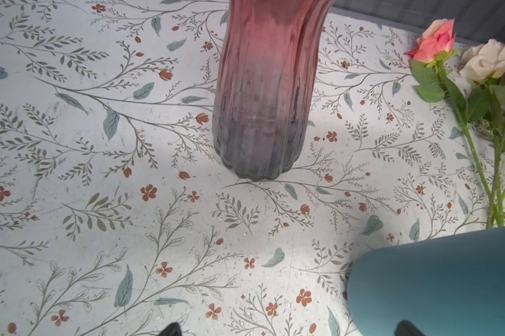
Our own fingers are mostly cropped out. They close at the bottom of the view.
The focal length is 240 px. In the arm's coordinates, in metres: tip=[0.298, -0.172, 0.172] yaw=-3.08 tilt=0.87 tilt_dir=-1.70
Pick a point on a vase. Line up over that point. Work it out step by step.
Vase: pixel (275, 22)
Going straight down, the gripper lands at: (253, 313)
Offset right in the image ~ -0.012 m, after correcting for the viewing angle (in raw pixels, the point is right of the landing spot)
Offset up in the image ~ 0.142 m
Image right, in the arm's axes = (cos(yaw), sin(yaw)) = (cos(-3.08), sin(-3.08)) = (-0.998, -0.062)
Image up, in the arm's axes = (-sin(yaw), cos(yaw)) = (0.062, -0.998)
Move = offset right * image right + offset up * image up = -0.012 * (-0.998, -0.062) + 0.142 * (0.062, -0.998) = (0.021, -0.141) m
Goal = tip + move = (0.298, -0.172) + (0.021, -0.141) = (0.319, -0.313) m
Length of the move = sqrt(0.021**2 + (-0.141)**2) = 0.143 m
Lined up to begin with (within 0.02 m)? 0.143 >= 0.02, so no
